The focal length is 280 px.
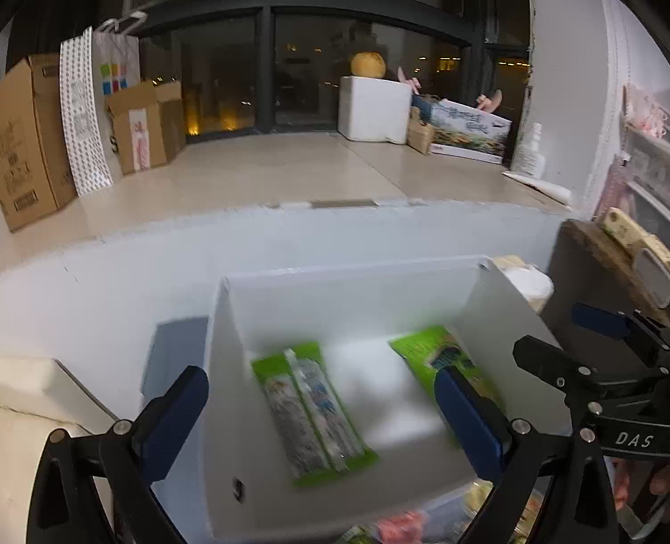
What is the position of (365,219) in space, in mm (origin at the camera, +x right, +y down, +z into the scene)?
(42, -73, 373)

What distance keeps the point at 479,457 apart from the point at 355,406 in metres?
0.210

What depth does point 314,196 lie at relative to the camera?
358 mm

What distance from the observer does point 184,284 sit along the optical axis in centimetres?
35.4

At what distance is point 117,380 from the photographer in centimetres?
44.2

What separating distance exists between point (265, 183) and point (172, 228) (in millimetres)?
155

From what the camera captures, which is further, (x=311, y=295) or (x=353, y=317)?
(x=353, y=317)

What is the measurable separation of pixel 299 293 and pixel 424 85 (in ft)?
2.964

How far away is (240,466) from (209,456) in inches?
2.81

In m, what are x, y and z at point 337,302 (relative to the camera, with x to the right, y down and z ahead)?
(0.003, 0.031, 0.276)

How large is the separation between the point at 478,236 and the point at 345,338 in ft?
1.031

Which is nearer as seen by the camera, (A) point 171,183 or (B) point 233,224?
(B) point 233,224

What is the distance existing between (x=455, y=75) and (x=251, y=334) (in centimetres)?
106.8

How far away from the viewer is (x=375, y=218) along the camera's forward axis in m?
0.376

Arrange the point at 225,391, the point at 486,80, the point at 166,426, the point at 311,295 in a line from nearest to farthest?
1. the point at 166,426
2. the point at 225,391
3. the point at 311,295
4. the point at 486,80

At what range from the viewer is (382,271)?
0.264 meters

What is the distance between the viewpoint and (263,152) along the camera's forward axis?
1.809 ft

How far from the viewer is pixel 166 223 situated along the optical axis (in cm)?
30.0

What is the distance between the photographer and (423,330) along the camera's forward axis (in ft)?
1.086

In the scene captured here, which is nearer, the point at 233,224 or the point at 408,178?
the point at 233,224

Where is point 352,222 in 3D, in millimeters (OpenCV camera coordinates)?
(24, -67, 370)

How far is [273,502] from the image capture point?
0.172m

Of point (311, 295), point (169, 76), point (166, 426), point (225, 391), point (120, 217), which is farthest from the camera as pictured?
point (169, 76)
